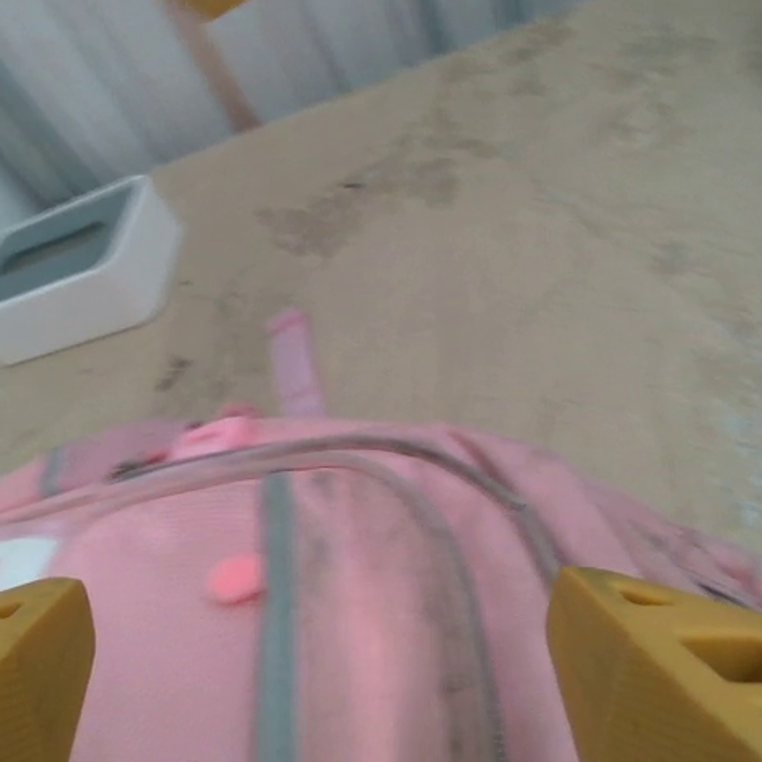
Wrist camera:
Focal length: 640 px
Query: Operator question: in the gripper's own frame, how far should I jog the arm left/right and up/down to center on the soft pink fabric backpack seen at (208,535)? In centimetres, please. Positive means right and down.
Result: (-3.5, 7.2)
